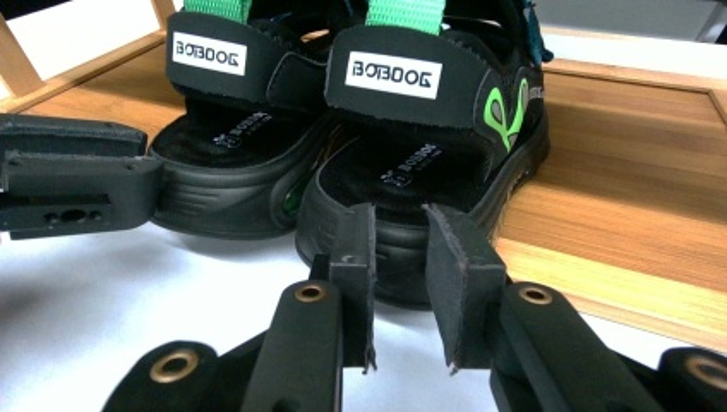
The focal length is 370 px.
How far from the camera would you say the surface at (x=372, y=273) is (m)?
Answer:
Estimated at 0.070 meters.
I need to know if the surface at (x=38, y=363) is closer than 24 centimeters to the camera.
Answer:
Yes
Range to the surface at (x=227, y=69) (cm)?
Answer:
12.0 centimeters or so.
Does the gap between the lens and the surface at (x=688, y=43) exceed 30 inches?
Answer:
No
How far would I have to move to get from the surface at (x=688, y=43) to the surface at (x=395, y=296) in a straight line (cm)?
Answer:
I get 43.5 centimeters.
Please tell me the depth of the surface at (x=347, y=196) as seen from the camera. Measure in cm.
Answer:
I'd estimate 11.1 centimeters.
